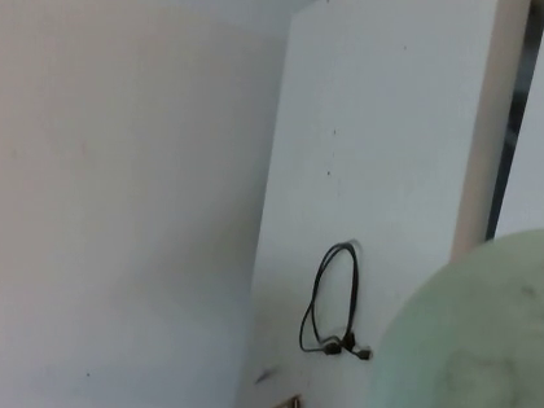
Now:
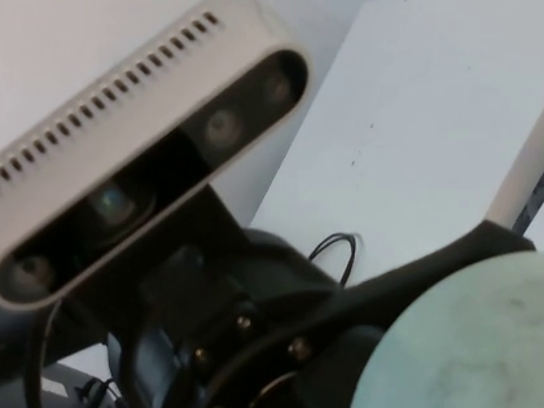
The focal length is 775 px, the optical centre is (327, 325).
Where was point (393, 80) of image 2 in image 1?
[341, 80]
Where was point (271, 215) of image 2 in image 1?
[272, 246]
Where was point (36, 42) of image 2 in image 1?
[3, 162]
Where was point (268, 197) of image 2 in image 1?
[265, 229]
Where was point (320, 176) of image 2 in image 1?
[304, 194]
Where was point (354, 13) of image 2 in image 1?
[287, 27]
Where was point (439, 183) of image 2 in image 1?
[412, 165]
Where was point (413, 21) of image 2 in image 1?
[342, 16]
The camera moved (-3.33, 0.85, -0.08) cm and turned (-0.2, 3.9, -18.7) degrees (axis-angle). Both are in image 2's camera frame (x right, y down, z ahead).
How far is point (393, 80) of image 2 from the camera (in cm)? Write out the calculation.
Match in image 1: (341, 80)
Lens distortion: small
Without the rotation = (341, 80) rotated by (0.2, -3.9, 18.7) degrees = (367, 87)
Shift in x = 367 - 393 = -26 px
Pixels from centre = 367 - 327 = 40 px
Depth = (focal length · move right - pixels from centre · move ahead) / shift = (775 · (-3.33) - 40 · (-0.08)) / (-26) = (-2580.75 - (-3.2)) / (-26) = -2577.55 / (-26) = 99.1 cm
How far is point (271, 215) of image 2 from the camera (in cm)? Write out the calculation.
Match in image 1: (272, 246)
Lens distortion: small
Without the rotation = (272, 246) rotated by (0.2, -3.9, 18.7) degrees = (249, 221)
Shift in x = 249 - 271 = -22 px
Pixels from centre = 249 - 327 = -78 px
Depth = (focal length · move right - pixels from centre · move ahead) / shift = (775 · (-3.33) - (-78) · (-0.08)) / (-22) = (-2580.75 - 6.24) / (-22) = -2586.99 / (-22) = 117.6 cm
